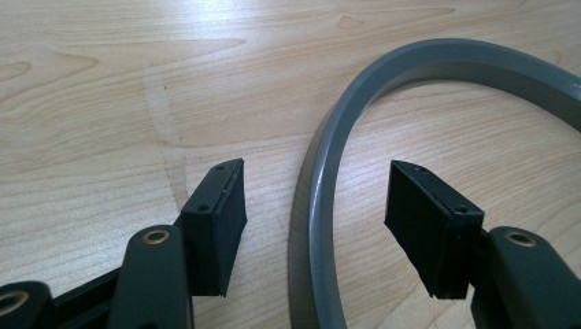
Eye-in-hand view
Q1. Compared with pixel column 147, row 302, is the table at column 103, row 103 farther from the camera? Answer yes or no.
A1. yes

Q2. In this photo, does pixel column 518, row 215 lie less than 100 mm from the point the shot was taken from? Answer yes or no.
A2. no

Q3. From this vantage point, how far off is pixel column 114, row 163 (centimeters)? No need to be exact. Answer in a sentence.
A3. In camera coordinates, pixel column 114, row 163 has a depth of 12 cm.

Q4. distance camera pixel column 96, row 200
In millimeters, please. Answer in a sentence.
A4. Seen from the camera, pixel column 96, row 200 lies at a depth of 111 mm.

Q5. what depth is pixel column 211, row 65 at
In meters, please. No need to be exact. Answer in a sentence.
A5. Pixel column 211, row 65 lies at roughly 0.15 m from the camera.

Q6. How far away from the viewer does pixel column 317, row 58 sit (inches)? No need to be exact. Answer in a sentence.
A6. In this image, the depth of pixel column 317, row 58 is roughly 7 in.

